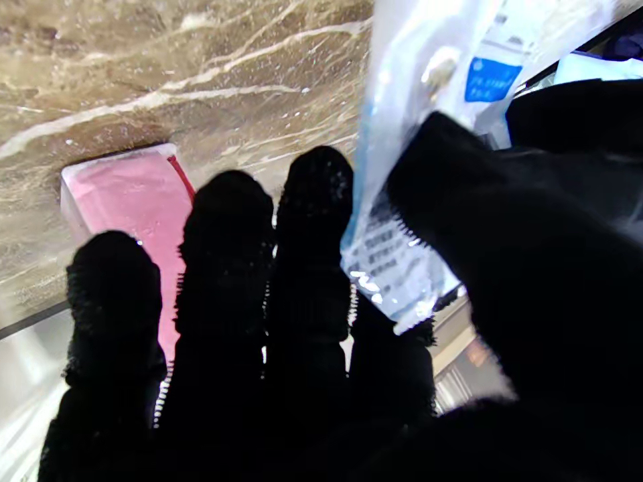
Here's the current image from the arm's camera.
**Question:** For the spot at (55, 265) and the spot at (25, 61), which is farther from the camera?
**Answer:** spot at (55, 265)

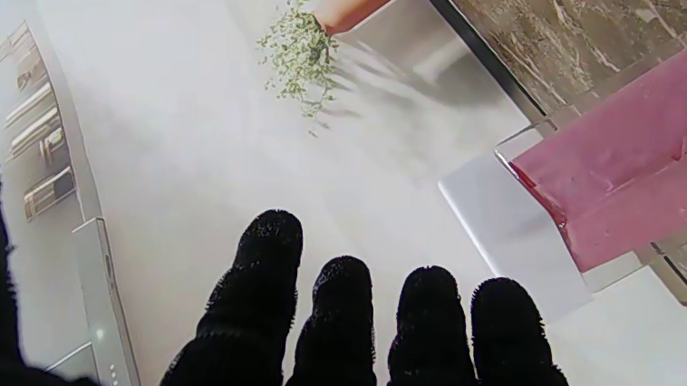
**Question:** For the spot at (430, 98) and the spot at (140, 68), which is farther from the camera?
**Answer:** spot at (140, 68)

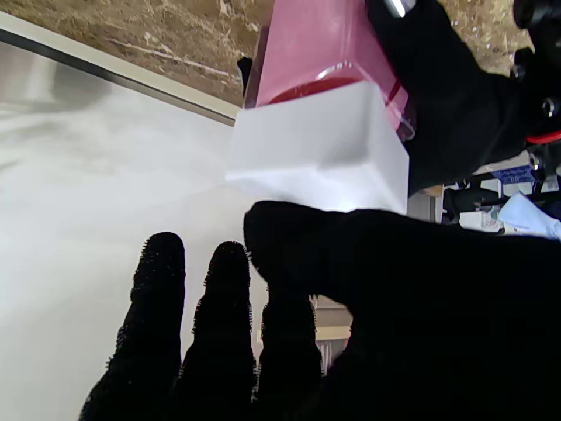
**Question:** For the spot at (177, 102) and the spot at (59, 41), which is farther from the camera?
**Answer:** spot at (177, 102)

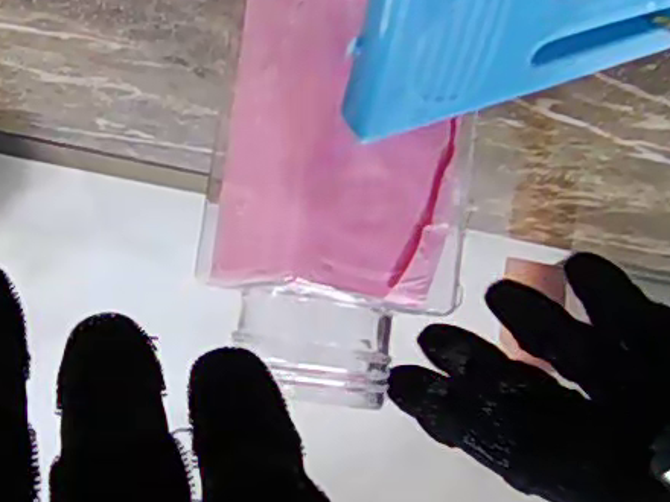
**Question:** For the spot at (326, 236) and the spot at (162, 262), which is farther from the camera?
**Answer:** spot at (162, 262)

